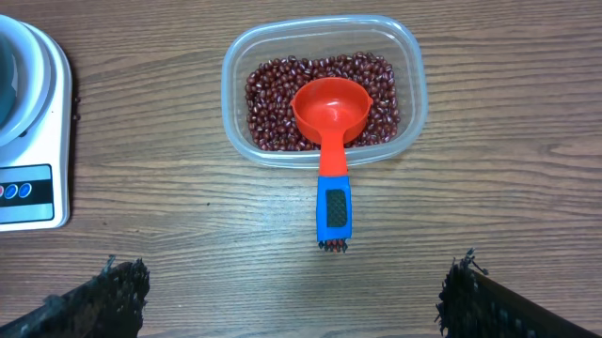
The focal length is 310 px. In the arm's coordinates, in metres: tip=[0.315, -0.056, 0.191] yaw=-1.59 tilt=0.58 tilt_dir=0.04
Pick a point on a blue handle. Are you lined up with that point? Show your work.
Blue handle: pixel (333, 209)
Where the gripper would land: (307, 235)
Offset right in the image ≈ 0.018 m
Offset up in the image ≈ 0.023 m
Image right, in the arm's axes = (cos(yaw), sin(yaw)) = (cos(-1.59), sin(-1.59)) = (-0.019, -1.000)
Image up, in the arm's axes = (-sin(yaw), cos(yaw)) = (1.000, -0.019)
Move = offset right × image right + offset up × image up = 0.018 × (-0.019, -1.000) + 0.023 × (1.000, -0.019) = (0.023, -0.018) m
Target = tip + move = (0.315, -0.056) + (0.023, -0.018) = (0.338, -0.074) m
Length of the move = √(0.023² + (-0.018)²) = 0.029 m
Lined up (within 0.02 m)? 0.029 ≥ 0.02, so no
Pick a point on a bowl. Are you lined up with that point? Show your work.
Bowl: pixel (323, 37)
Where the gripper would land: (307, 235)
Offset right in the image ≈ 0.014 m
Offset up in the image ≈ 0.166 m
Image right, in the arm's axes = (cos(yaw), sin(yaw)) = (cos(-1.59), sin(-1.59)) = (-0.019, -1.000)
Image up, in the arm's axes = (-sin(yaw), cos(yaw)) = (1.000, -0.019)
Move = offset right × image right + offset up × image up = 0.014 × (-0.019, -1.000) + 0.166 × (1.000, -0.019) = (0.166, -0.017) m
Target = tip + move = (0.315, -0.056) + (0.166, -0.017) = (0.481, -0.073) m
Length of the move = √(0.166² + (-0.017)²) = 0.167 m
Lined up (within 0.02 m)? 0.167 ≥ 0.02, so no
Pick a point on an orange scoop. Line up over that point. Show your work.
Orange scoop: pixel (331, 102)
Where the gripper would land: (307, 235)
Offset right in the image ≈ 0.023 m
Offset up in the image ≈ 0.122 m
Image right, in the arm's axes = (cos(yaw), sin(yaw)) = (cos(-1.59), sin(-1.59)) = (-0.019, -1.000)
Image up, in the arm's axes = (-sin(yaw), cos(yaw)) = (1.000, -0.019)
Move = offset right × image right + offset up × image up = 0.023 × (-0.019, -1.000) + 0.122 × (1.000, -0.019) = (0.122, -0.025) m
Target = tip + move = (0.315, -0.056) + (0.122, -0.025) = (0.437, -0.081) m
Length of the move = √(0.122² + (-0.025)²) = 0.125 m
Already lined up (within 0.02 m)? 0.125 ≥ 0.02, so no
